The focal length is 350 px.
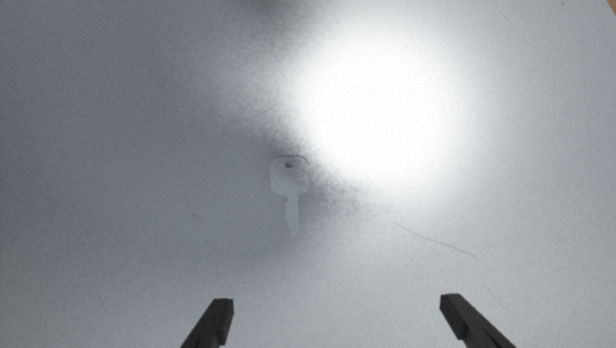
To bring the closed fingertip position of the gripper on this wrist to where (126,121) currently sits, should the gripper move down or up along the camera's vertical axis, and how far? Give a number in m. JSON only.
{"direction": "up", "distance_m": 0.069}

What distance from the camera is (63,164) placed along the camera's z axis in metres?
0.199

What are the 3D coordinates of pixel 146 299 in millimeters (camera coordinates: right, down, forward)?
(-101, 78, 219)

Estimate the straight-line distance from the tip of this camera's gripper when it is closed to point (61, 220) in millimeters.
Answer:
184

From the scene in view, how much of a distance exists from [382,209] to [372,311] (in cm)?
6.7

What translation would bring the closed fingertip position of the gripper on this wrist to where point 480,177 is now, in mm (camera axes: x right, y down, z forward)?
(87, -38, 86)

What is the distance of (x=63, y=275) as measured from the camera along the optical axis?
216 mm

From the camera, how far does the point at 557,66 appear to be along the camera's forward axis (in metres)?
0.180

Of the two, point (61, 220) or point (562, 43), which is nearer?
point (562, 43)

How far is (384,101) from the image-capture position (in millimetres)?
186

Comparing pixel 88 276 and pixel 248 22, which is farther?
pixel 88 276

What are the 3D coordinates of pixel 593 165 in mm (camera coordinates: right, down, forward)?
(156, -5, 192)

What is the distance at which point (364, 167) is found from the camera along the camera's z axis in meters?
0.195

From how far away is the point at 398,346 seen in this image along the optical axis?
22.4 cm

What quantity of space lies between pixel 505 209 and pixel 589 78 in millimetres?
79

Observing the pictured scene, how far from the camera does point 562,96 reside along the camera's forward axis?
0.183 meters

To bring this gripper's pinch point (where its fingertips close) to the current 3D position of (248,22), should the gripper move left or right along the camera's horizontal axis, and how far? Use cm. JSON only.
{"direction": "left", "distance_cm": 3.9}

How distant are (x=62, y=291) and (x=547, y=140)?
29.8 centimetres

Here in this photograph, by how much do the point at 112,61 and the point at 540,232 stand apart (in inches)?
10.00

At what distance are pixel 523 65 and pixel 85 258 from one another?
27.0cm

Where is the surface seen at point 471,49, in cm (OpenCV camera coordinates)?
(8.3, -6.3, 17.9)

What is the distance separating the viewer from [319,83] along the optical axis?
0.185 m

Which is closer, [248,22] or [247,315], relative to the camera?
[248,22]

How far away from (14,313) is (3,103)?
13.4 cm

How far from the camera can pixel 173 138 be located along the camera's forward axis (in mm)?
194
